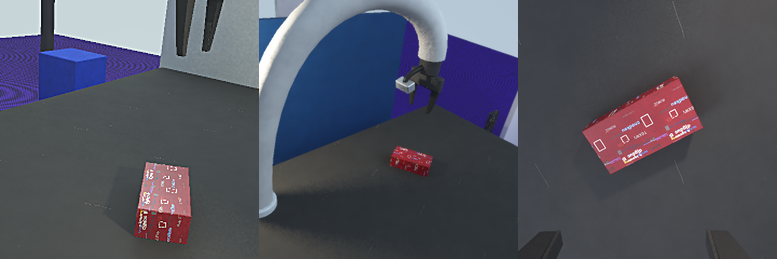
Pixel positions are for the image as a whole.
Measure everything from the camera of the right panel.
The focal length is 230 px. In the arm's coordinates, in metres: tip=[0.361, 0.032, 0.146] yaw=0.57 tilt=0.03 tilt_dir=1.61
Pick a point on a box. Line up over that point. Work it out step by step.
Box: pixel (643, 125)
Where the gripper would land: (645, 119)
Gap right in the image ≈ -0.003 m
Gap up in the image ≈ -0.009 m
Image right, in the arm's axes = (cos(yaw), sin(yaw)) = (cos(0.57), sin(0.57)) = (0.842, 0.540)
Image up, in the arm's axes = (-sin(yaw), cos(yaw)) = (-0.540, 0.842)
Move = gap right × image right + gap up × image up = -0.003 × (0.842, 0.540) + (-0.009) × (-0.540, 0.842) = (0.002, -0.009) m
New position = tip + move = (0.361, 0.032) + (0.002, -0.009) = (0.363, 0.023) m
Distance to move = √(0.002² + (-0.009)²) = 0.009 m
Already lined up (within 0.02 m)? 0.009 < 0.02, so yes
